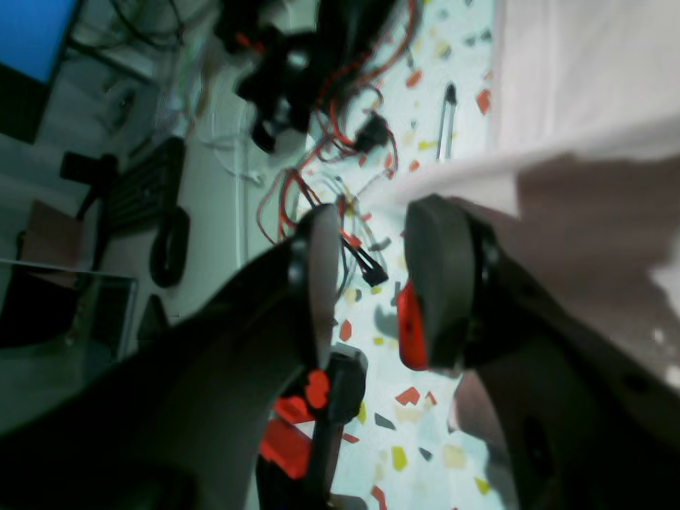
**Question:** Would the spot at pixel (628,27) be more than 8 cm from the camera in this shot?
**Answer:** yes

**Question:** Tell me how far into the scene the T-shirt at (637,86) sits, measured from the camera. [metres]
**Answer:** 0.139 m

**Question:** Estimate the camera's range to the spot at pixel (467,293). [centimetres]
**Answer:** 8.3 cm

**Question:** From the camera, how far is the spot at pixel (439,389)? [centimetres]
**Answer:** 18.8 cm

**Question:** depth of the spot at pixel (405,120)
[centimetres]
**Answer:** 25.3 cm

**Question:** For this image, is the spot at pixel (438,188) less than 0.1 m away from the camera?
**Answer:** no

